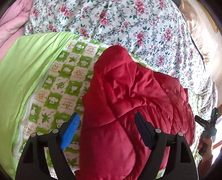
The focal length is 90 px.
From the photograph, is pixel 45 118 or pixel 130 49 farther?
pixel 130 49

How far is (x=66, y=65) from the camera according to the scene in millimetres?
227

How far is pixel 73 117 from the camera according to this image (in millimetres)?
92

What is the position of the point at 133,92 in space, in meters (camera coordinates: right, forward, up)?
(0.050, 0.157, -0.004)

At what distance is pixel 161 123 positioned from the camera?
13.4 centimetres

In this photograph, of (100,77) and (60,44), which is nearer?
(100,77)

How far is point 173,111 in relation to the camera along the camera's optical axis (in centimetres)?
16.0

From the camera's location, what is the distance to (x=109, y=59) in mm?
163

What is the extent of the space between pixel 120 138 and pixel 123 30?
0.976ft

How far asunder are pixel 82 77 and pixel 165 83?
234 mm

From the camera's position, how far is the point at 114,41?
272 mm

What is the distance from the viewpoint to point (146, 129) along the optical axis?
0.071 meters

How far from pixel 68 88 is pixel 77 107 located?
0.059 metres

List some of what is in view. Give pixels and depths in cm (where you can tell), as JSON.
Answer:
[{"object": "pale pink blanket", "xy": [11, 23]}, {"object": "red jacket", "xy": [133, 105], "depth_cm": 14.1}, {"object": "quilt", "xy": [59, 86], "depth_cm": 20.3}, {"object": "plump white duvet", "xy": [125, 23], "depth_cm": 21.0}]

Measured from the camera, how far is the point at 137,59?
11.76 inches

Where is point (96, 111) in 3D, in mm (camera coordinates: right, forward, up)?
(-15, 127, -32)

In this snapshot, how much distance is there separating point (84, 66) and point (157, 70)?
1.085 ft

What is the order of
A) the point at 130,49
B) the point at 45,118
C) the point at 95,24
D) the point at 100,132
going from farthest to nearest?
1. the point at 130,49
2. the point at 95,24
3. the point at 45,118
4. the point at 100,132
